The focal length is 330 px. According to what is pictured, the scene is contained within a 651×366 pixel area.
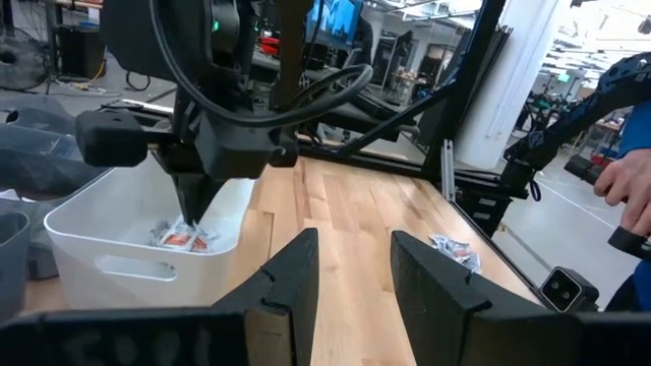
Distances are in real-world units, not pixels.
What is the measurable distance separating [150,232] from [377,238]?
0.330m

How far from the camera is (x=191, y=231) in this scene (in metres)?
0.414

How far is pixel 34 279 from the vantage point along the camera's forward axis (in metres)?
0.308

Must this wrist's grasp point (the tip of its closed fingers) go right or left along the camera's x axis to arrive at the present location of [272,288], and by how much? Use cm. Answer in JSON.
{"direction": "left", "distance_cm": 2.2}

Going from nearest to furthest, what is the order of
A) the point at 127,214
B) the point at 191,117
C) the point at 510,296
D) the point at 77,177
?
the point at 510,296 < the point at 191,117 < the point at 127,214 < the point at 77,177

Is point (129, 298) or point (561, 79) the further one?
point (561, 79)

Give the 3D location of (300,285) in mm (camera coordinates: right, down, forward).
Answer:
(-6, 21, 70)

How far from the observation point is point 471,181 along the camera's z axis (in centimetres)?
85.9

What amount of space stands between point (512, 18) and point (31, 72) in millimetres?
4469

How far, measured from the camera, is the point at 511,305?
0.060 m

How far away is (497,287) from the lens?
68 mm

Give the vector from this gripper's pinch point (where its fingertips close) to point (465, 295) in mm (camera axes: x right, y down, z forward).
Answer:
(17, 2, -45)

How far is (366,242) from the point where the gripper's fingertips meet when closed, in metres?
0.421

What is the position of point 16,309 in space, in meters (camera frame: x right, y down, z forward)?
(-0.251, 0.100, 0.263)

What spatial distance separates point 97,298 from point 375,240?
373 millimetres

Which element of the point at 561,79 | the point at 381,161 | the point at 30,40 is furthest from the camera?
the point at 561,79

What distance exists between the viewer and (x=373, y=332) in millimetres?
359

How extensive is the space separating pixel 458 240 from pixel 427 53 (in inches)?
146.10

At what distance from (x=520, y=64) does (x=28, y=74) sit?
14.716ft

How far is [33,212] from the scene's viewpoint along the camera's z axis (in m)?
0.289

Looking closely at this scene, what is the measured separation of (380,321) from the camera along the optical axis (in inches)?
14.79

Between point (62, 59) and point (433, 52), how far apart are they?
381.1 centimetres

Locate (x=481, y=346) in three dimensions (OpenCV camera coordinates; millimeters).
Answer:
(26, 27, 56)

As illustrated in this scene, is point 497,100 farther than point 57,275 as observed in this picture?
Yes

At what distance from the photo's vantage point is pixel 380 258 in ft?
1.615

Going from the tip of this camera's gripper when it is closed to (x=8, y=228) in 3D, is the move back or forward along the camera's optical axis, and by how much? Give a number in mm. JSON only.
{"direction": "forward", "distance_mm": 165}

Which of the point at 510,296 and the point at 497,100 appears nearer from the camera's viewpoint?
the point at 510,296
